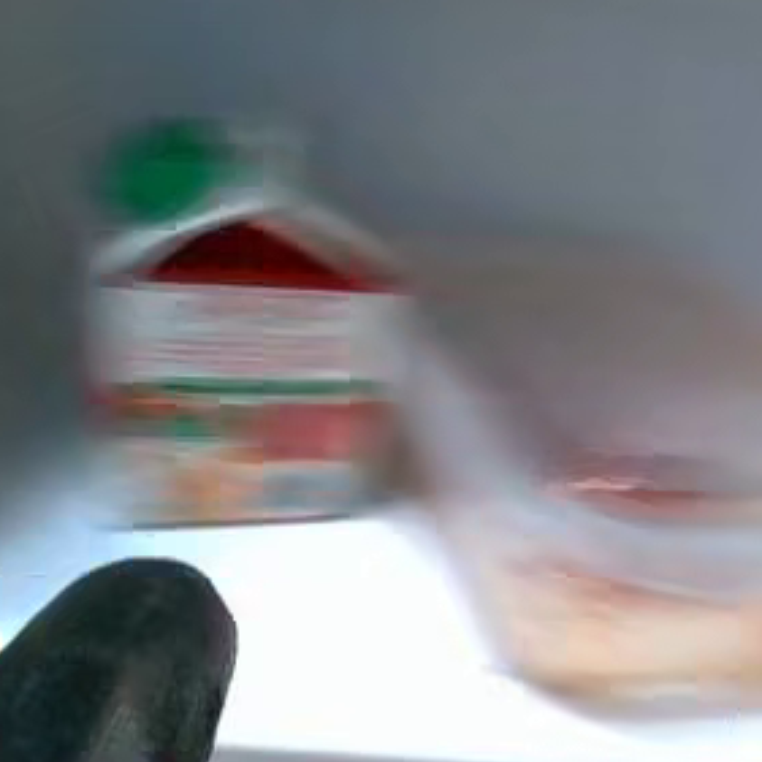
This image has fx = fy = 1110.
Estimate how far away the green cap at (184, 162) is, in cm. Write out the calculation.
True size ≈ 3.6 cm
Edges: (100, 191), (234, 146)
Size in pixels = √((234 − 100)² + (191 − 146)²) = 141 px
Distance = focal length × true size / size in pixels = 1110 × 3.6 / 141 = 28.3 cm
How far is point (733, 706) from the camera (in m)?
0.278
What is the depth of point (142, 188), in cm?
27.9
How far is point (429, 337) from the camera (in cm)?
30.5
